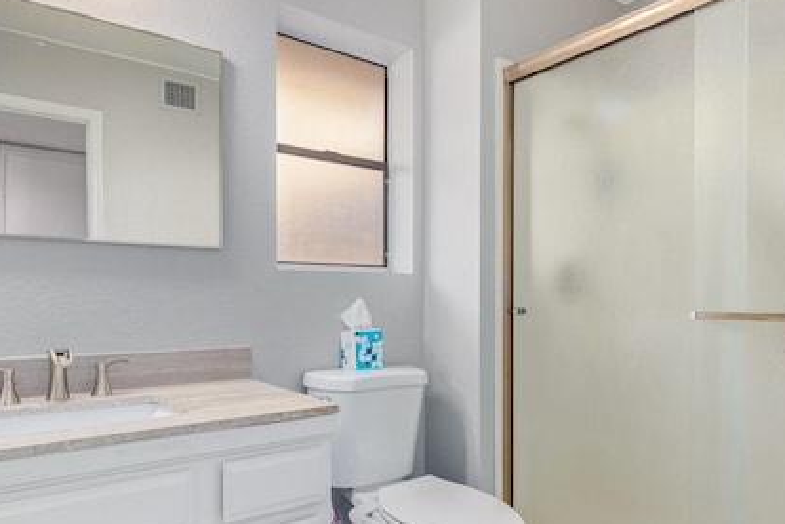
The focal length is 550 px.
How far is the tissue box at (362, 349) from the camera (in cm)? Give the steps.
Edge pixels: (340, 349), (383, 349)
Physical size ~ 15.6 cm
Size in the image = 383 - 340 = 43 px
Depth = focal length * physical size / size in the image = 550 * 15.6 / 43 = 199.5 cm
